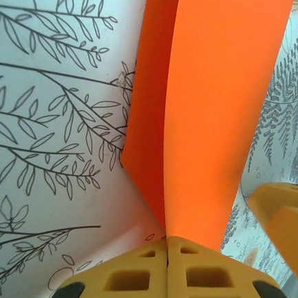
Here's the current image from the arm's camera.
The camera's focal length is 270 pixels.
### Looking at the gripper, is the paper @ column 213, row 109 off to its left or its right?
Right.

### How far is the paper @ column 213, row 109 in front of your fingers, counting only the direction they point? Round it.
0.05 m.

